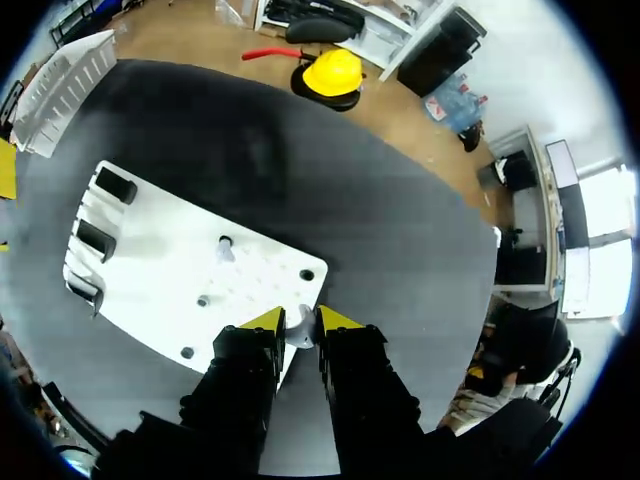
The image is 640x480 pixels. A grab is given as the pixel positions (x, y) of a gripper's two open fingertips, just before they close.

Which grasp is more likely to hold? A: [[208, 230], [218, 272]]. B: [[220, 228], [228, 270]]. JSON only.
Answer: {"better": "B", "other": "slips"}

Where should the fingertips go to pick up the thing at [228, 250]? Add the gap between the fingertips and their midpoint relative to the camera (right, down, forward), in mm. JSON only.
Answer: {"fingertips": [[217, 212], [235, 286]], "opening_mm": 70, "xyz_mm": [-75, 15, 182]}

